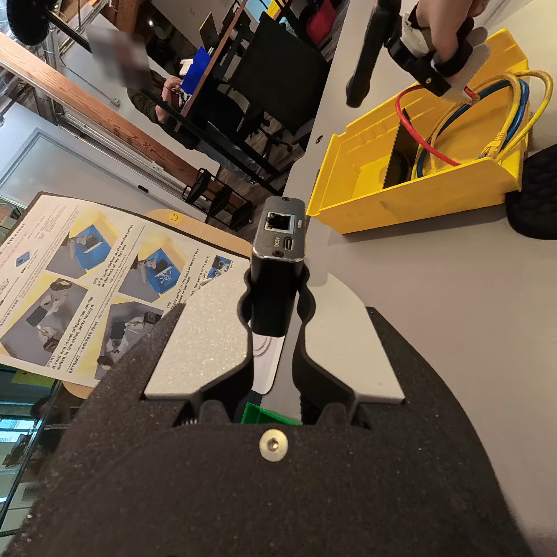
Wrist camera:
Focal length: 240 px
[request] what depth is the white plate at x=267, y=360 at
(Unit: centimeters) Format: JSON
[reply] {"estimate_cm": 53.1}
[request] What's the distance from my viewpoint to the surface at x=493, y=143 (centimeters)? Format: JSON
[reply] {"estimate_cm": 28.9}
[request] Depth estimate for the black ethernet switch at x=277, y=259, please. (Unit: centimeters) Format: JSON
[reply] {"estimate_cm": 9.7}
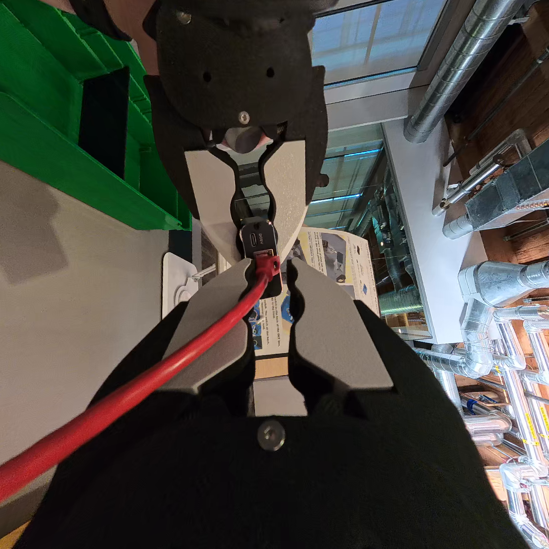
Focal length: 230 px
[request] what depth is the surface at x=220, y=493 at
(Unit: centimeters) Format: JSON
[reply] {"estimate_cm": 4.2}
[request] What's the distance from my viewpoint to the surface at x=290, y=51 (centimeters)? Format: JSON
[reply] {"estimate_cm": 10.8}
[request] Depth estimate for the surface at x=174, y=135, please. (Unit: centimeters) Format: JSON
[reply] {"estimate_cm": 12.2}
